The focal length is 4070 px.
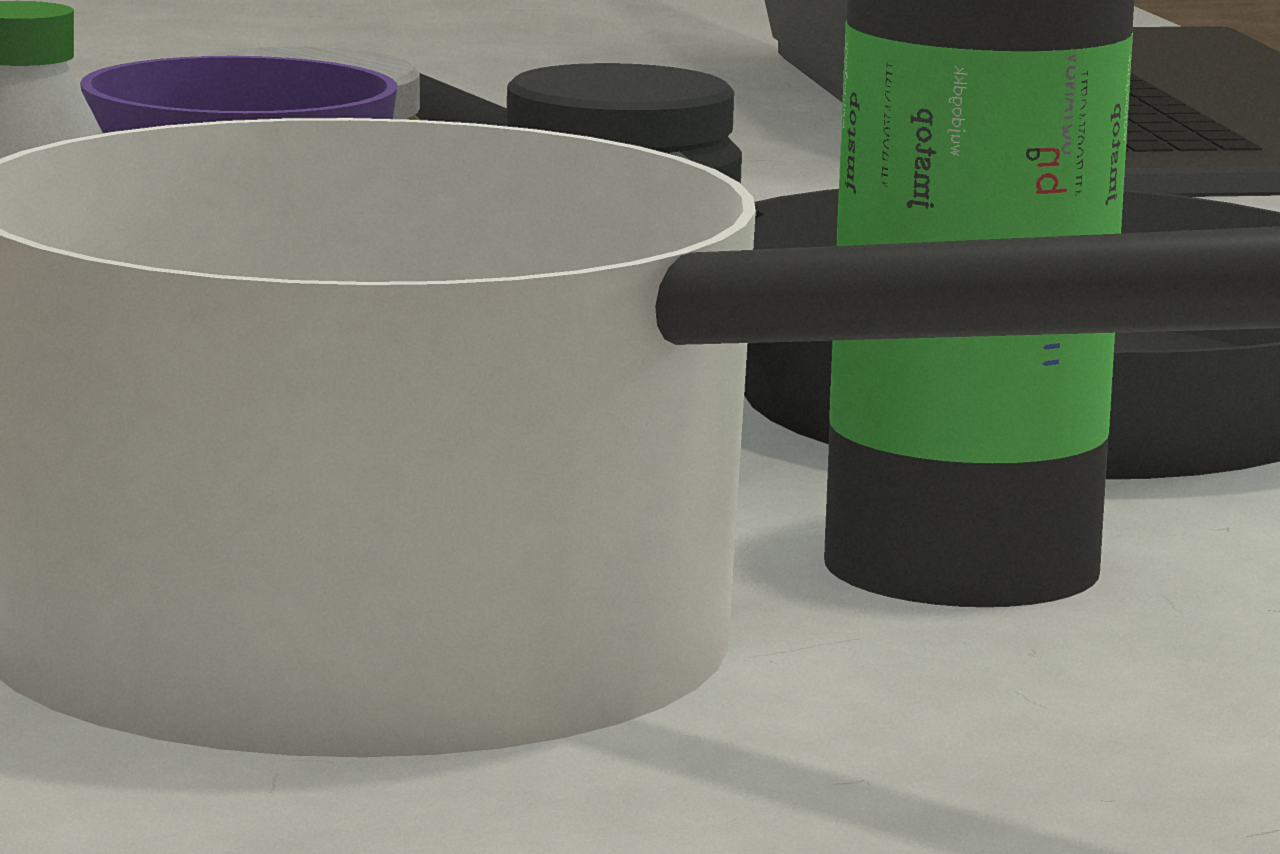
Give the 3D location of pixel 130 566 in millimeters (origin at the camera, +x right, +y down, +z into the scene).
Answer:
(-120, 33, 958)

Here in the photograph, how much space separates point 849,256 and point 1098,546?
7.97 inches

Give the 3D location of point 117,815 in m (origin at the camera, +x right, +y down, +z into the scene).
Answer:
(-0.118, 0.088, 0.917)

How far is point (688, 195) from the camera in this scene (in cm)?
107.0

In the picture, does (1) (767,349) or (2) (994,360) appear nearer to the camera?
(2) (994,360)

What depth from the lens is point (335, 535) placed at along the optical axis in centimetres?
94.3

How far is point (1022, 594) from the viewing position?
108.6 cm

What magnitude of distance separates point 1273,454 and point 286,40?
0.786 m

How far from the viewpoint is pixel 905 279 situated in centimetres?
92.1

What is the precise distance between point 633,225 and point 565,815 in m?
0.220

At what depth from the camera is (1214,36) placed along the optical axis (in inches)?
75.35

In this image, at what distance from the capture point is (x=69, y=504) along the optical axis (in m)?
0.964

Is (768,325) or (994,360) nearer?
(768,325)

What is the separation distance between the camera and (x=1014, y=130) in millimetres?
1051

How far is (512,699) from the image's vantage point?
0.965m

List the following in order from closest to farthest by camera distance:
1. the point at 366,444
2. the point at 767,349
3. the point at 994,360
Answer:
the point at 366,444 < the point at 994,360 < the point at 767,349

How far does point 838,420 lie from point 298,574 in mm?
206

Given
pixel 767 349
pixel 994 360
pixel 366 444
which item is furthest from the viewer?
pixel 767 349

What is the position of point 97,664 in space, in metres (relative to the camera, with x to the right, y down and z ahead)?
(-0.129, 0.057, 0.970)

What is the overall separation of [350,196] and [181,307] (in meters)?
0.192

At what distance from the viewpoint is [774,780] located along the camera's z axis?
0.951 metres

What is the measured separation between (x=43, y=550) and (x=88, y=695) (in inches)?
1.43
